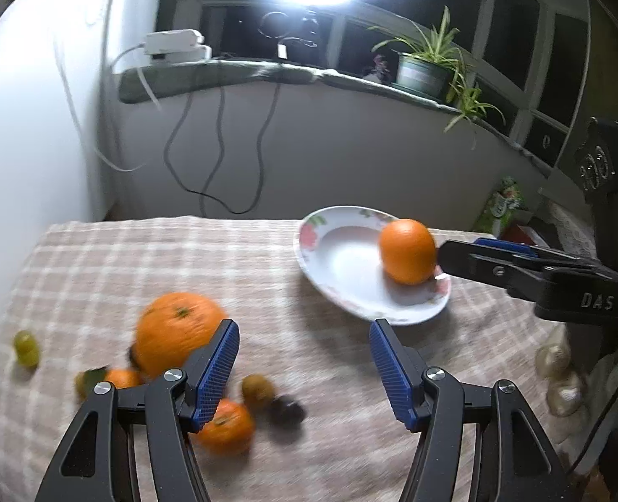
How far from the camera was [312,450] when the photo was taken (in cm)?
14.1

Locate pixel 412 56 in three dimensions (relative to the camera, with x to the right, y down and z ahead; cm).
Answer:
(26.2, -49.2, 47.8)

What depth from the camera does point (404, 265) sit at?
0.245 metres

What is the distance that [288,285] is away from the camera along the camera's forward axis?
25.9 cm

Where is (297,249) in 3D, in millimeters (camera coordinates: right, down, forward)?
(-11, -1, 249)

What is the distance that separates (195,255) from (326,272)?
0.472 ft

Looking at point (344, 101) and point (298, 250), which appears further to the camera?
point (344, 101)

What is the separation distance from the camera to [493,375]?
0.664 ft

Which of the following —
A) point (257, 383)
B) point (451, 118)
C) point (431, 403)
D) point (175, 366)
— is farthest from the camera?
point (451, 118)

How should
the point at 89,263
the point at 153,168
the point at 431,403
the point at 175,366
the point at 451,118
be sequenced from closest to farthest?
the point at 431,403 → the point at 175,366 → the point at 89,263 → the point at 153,168 → the point at 451,118

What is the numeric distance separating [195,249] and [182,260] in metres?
0.022

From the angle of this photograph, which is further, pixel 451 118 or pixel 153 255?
pixel 451 118

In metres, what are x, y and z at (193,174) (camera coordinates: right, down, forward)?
(-0.255, -0.171, 0.515)

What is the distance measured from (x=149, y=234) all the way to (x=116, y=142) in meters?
0.370

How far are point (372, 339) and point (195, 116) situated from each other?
52.0cm

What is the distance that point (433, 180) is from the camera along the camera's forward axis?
0.684m

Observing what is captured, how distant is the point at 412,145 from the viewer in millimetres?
597

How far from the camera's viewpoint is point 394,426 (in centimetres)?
16.1

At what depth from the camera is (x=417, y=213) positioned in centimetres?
75.9

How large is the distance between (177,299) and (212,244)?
0.133m

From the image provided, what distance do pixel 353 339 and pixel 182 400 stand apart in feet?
0.592

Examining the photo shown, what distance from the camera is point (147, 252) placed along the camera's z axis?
25.1cm
